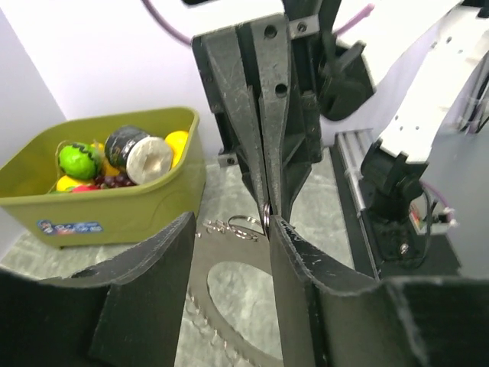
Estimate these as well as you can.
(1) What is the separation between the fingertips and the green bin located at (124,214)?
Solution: Roughly 16.1 inches
